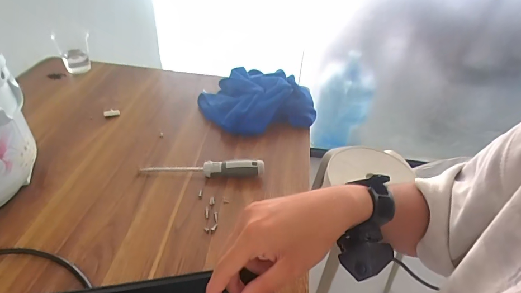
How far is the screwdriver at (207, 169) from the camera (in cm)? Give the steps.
Edges: (139, 170), (264, 167)
Physical size parallel to the image plane ≈ 18.5 cm
Apparent size = √((264 - 139)² + (170 - 167)²) = 125 px
Focal length ≈ 330 px
Depth = focal length · physical size / apparent size = 330 · 18.5 / 125 = 48.8 cm
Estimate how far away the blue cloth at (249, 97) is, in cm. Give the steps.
Edges: (197, 101), (313, 101)
Physical size parallel to the image plane ≈ 21.8 cm
Apparent size = 313 - 197 = 116 px
Depth = focal length · physical size / apparent size = 330 · 21.8 / 116 = 62.0 cm
